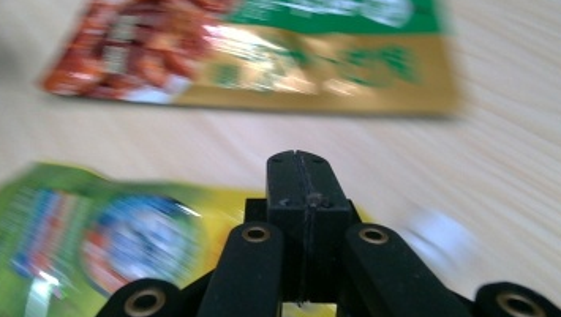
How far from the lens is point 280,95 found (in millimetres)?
186

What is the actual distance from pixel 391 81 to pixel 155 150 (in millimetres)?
130

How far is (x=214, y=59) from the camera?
0.19m

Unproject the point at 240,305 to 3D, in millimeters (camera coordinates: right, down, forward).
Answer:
(-6, 22, 52)

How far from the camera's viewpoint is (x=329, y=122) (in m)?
0.18

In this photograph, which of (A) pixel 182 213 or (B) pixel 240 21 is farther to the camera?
(B) pixel 240 21

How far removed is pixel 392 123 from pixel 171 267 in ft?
0.42

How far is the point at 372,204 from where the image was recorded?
15.9 centimetres

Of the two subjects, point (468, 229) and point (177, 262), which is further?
point (468, 229)

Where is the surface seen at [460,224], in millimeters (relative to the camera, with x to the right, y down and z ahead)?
(79, 29, 155)

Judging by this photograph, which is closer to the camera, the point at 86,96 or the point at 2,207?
the point at 2,207

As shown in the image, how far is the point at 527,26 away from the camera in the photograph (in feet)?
0.74

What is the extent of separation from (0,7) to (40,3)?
0.03 m

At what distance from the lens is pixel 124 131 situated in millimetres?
175

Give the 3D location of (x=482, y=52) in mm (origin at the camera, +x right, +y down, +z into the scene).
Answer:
(122, -64, 213)

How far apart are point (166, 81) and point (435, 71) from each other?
5.84 inches

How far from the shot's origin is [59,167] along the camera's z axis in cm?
15.3

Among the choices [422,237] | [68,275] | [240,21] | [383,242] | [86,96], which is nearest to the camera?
[383,242]

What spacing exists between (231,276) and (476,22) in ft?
0.80

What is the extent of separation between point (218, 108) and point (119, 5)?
10.5 centimetres

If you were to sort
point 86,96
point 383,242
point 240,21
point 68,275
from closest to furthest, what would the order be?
point 383,242, point 68,275, point 86,96, point 240,21

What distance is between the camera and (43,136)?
0.565 ft

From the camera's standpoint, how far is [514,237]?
0.15 meters
